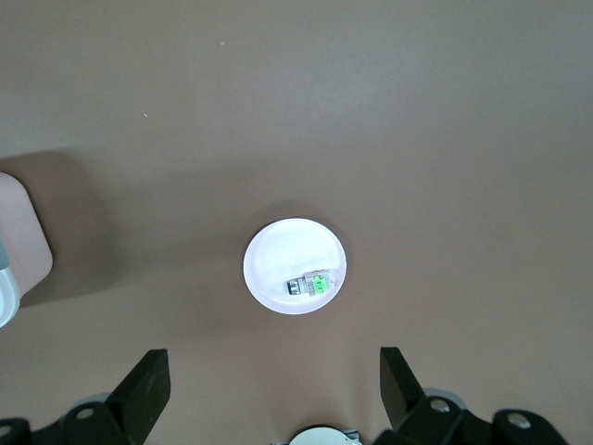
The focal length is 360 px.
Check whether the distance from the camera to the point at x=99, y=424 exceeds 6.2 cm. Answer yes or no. Yes
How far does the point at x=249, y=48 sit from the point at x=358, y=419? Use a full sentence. The actual distance between the point at x=358, y=419 and the point at x=249, y=48 is close to 75.1 cm.
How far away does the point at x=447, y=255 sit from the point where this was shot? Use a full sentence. From the look of it, the point at x=447, y=255 is 67.3 cm from the camera.
